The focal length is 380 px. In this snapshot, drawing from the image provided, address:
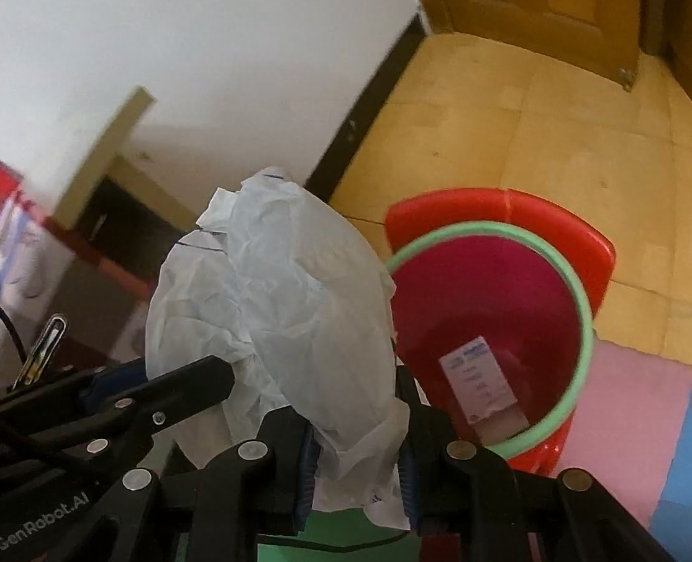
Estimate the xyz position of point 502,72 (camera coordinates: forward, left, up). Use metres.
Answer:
(1.105, -0.538, 0.725)

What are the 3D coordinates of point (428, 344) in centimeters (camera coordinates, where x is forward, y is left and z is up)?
(53.3, -11.7, -9.1)

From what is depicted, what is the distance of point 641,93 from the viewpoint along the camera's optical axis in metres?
0.840

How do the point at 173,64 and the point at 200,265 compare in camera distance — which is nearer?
the point at 200,265

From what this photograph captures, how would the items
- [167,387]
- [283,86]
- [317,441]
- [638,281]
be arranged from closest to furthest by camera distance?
[317,441] → [167,387] → [638,281] → [283,86]

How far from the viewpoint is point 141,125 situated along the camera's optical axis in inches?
25.22

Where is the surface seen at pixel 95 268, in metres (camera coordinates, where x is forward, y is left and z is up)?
(0.280, 0.217, 0.010)

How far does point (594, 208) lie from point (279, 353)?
973mm

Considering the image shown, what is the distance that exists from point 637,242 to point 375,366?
93.8cm

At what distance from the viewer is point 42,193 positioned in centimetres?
29.3

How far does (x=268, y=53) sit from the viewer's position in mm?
827

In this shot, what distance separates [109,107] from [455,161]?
3.065 ft

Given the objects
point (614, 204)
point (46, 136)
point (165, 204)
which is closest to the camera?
point (165, 204)

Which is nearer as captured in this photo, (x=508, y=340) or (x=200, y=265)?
(x=200, y=265)

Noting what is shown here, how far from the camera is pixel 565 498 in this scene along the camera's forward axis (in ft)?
0.188

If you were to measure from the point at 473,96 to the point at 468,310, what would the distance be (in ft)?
3.022

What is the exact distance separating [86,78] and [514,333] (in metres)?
0.837

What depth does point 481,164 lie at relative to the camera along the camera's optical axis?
99.1cm

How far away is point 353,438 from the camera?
81 millimetres

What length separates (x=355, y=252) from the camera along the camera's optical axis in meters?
0.090

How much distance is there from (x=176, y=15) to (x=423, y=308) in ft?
2.463

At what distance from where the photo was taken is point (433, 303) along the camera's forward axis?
0.485m

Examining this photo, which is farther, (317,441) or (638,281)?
(638,281)
